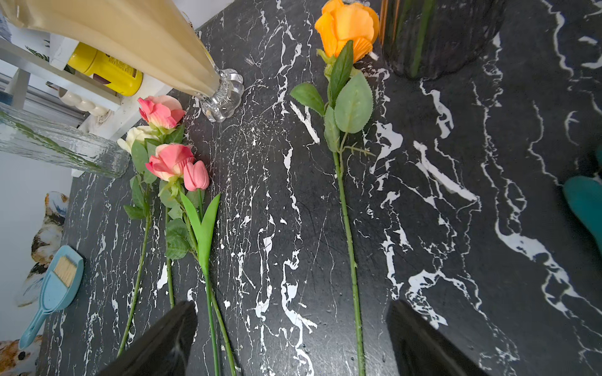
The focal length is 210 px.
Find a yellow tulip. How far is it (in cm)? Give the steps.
Position in the image: (345, 22)
Edge pixels: (315, 23), (376, 37)
Apparent size = sqrt((376 - 315)^2 + (37 - 23)^2) = 63 px
Physical size: about 7.3 cm
Distance from the camera = focal length * physical size / apparent size = 210 * 7.3 / 63 = 24.3 cm
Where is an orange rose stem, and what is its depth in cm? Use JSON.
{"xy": [335, 154], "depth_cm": 25.1}
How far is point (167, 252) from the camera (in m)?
0.34
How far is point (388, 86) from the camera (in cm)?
24.7
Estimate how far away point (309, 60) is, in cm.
30.8
